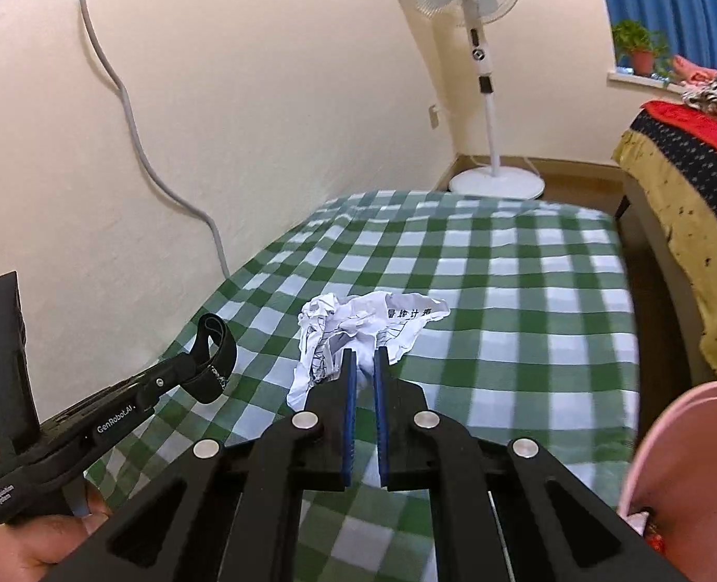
### I want to know how far pixel x=330, y=327 is from the camera.
133 mm

### Range to pixel x=529, y=130?
1099 mm

### From where the camera stands, is pixel x=233, y=300 or the bed cover at x=520, y=315 closer? Don't guess: give "N/A" if it isn't shown.
The bed cover at x=520, y=315

### Depth check: is pixel x=230, y=264 in front of the strap from the camera's point of view? (yes/no)
Don't guess: give "N/A" if it isn't shown.
No

### Point to the white standing fan, then give the depth in millimetres. Don't guess: give "N/A" if it isn't shown.
x=489, y=95, 934 mm

### Point to a crumpled white printed paper. Don't guess: give "N/A" if it isn't shown.
x=358, y=317

